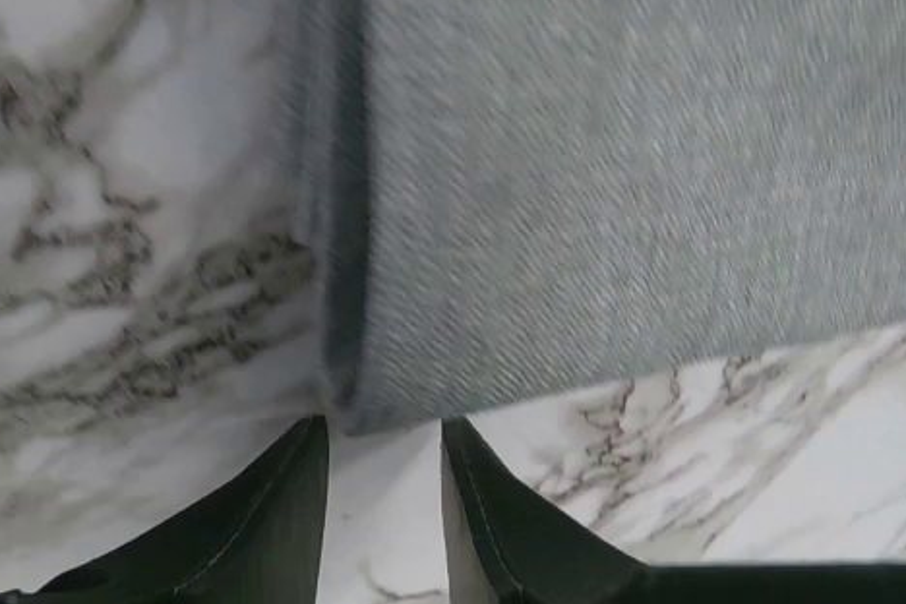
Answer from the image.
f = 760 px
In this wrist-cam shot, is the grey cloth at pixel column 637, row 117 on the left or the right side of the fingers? right
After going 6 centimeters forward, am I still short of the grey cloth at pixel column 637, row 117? nope
